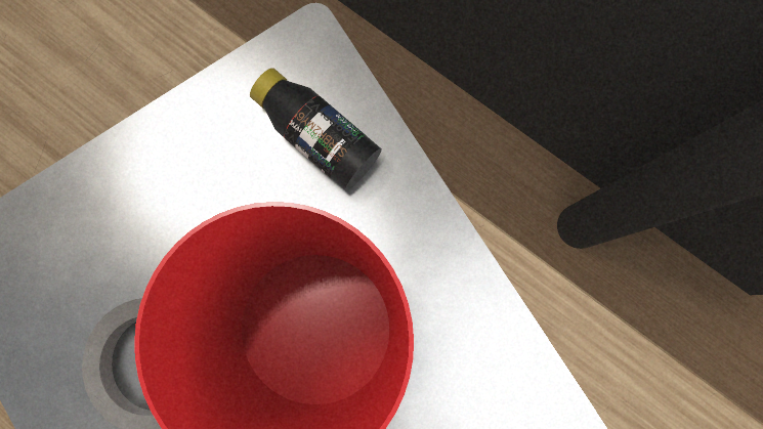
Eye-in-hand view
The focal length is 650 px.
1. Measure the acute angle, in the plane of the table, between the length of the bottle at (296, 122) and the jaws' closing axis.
42 deg.
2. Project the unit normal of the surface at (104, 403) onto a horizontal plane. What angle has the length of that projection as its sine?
1 deg.
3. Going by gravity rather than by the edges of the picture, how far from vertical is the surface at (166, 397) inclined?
0 deg.
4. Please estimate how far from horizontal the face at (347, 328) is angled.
0 deg.
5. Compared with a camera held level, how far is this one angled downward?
81 deg.
